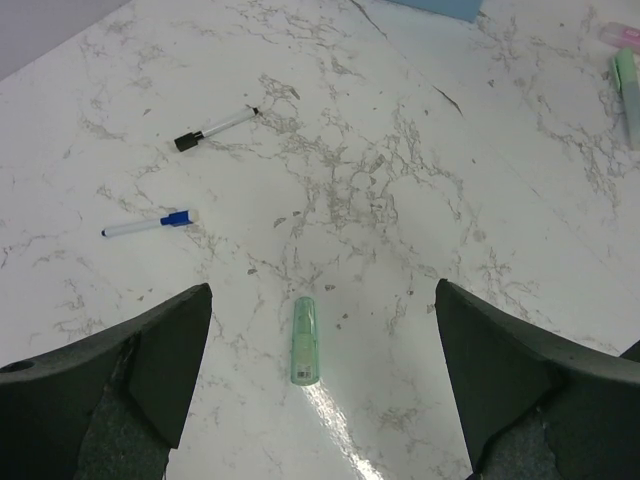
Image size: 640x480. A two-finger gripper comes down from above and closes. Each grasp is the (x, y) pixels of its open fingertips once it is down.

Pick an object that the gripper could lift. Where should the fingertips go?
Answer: [[281, 341], [328, 340]]

